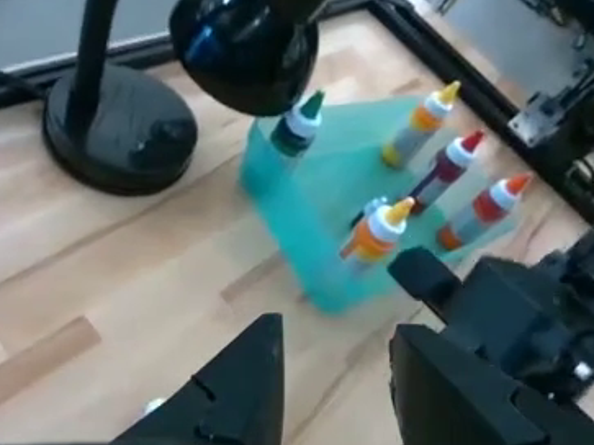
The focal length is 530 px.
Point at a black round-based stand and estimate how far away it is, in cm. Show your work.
Location: (125, 154)
Endpoints: (46, 106), (190, 154)
Size in the image = √((190 − 46)² + (154 − 106)²) = 152 px
Physical size ≈ 11.3 cm
Depth = focal length × physical size / size in the image = 530 × 11.3 / 152 = 39.4 cm
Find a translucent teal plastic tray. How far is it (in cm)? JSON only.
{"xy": [329, 193], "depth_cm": 48.2}
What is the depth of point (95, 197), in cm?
39.8
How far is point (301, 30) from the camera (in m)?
0.38
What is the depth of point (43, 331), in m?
0.34
